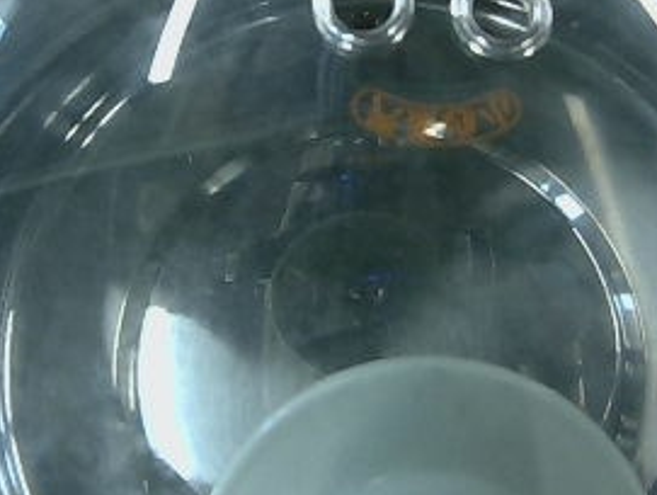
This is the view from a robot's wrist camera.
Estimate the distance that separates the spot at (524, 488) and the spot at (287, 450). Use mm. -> approx. 32 mm
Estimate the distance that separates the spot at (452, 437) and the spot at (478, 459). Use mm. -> approx. 4 mm
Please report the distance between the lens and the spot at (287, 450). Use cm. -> approx. 15.8 cm
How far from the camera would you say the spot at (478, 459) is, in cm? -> approx. 14.9 cm
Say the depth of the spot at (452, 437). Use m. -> approx. 0.151 m
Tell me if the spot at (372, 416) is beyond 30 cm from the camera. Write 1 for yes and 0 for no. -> 0
